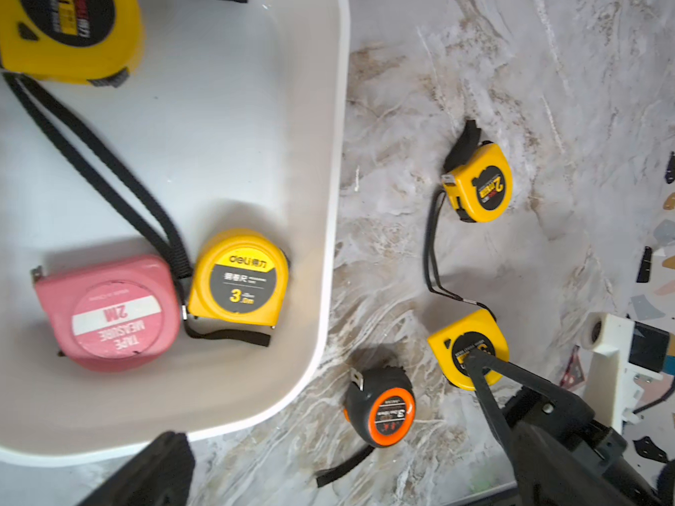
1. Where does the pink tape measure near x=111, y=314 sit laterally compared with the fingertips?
left: 13.0 centimeters
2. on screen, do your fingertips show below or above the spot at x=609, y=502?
above
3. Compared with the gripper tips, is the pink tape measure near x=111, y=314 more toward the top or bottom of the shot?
top
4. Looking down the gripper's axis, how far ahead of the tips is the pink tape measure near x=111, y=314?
8.7 centimeters
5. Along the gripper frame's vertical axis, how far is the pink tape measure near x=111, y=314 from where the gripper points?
down: 2.0 centimeters
